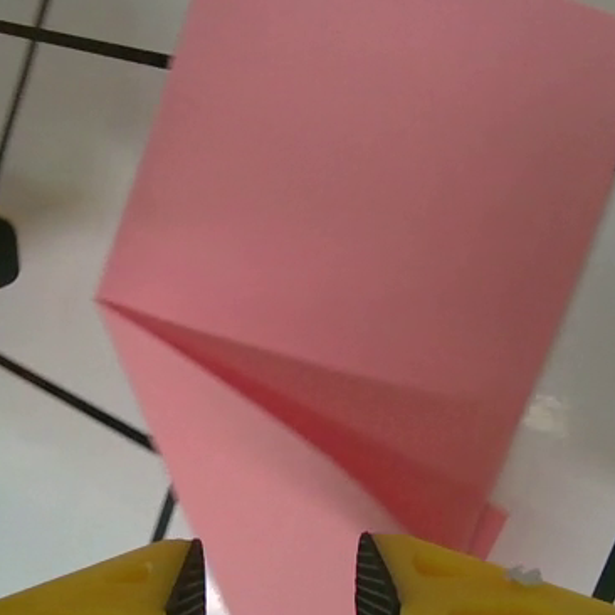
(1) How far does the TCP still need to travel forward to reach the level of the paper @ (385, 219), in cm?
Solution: 8.1cm.
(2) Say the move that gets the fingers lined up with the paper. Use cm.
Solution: 2.5cm to the right / 2.6cm up.
